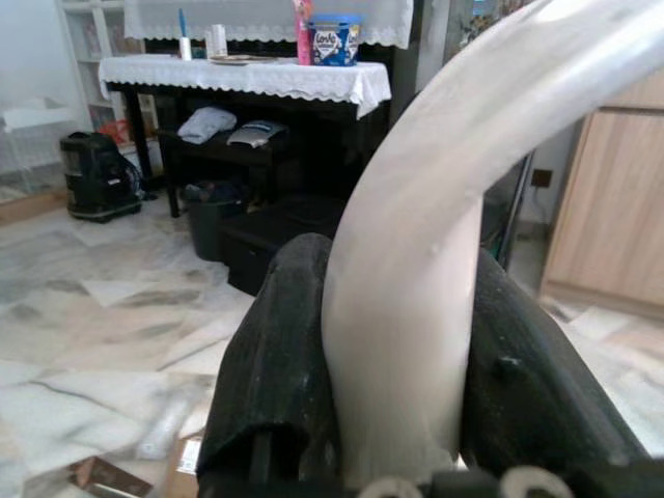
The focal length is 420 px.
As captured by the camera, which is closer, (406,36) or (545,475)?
(545,475)

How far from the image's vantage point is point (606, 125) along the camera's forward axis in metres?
1.248

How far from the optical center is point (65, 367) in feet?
3.660

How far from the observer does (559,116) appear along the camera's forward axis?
65 mm

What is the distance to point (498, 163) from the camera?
6.8 cm

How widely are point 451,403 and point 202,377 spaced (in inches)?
45.41

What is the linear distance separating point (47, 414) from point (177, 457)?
354 mm

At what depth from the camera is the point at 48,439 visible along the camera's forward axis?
933mm

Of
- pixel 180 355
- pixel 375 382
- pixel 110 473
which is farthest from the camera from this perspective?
pixel 180 355

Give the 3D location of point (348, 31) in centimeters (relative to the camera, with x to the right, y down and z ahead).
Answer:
(5.0, -72.5, 142.9)

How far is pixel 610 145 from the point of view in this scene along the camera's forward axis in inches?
49.54

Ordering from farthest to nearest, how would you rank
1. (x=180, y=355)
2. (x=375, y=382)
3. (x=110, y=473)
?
(x=180, y=355), (x=110, y=473), (x=375, y=382)

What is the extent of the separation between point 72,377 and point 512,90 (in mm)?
1298

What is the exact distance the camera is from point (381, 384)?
0.196 ft

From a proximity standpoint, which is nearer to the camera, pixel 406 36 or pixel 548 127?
pixel 548 127

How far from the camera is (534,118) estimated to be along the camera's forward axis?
2.57 inches

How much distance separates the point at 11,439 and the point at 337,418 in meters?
1.195

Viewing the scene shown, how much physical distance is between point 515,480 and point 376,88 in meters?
1.519

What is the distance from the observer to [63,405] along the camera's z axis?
39.81 inches

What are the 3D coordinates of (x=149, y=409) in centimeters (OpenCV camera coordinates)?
(-44.3, 40.0, 100.7)

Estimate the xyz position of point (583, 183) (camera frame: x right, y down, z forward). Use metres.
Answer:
(0.791, -0.191, 1.321)

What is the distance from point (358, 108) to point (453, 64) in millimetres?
1393

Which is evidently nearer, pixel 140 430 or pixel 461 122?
pixel 461 122
